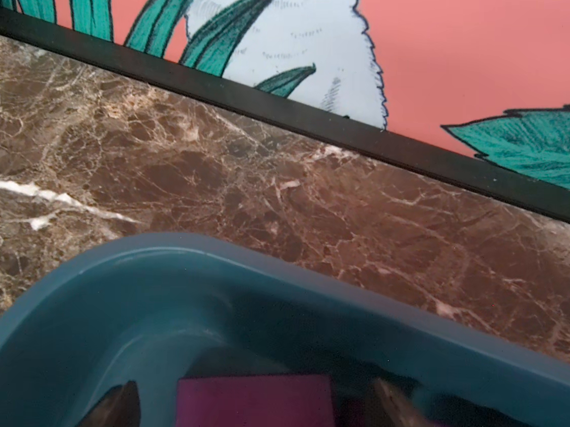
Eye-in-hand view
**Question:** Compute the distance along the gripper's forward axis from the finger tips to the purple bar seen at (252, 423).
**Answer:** 1.8 cm

